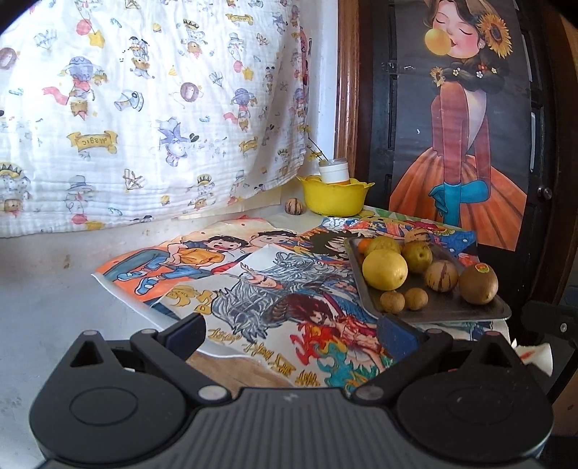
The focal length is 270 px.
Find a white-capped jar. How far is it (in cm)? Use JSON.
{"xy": [334, 171], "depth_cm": 69.4}
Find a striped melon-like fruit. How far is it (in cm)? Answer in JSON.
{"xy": [441, 275], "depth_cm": 31.9}
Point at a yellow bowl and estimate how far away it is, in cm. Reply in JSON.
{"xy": [334, 198], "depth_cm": 69.0}
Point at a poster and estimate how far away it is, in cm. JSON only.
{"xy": [459, 126], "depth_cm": 80.3}
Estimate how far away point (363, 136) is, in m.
0.961
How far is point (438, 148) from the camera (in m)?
0.871
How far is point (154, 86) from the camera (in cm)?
29.1
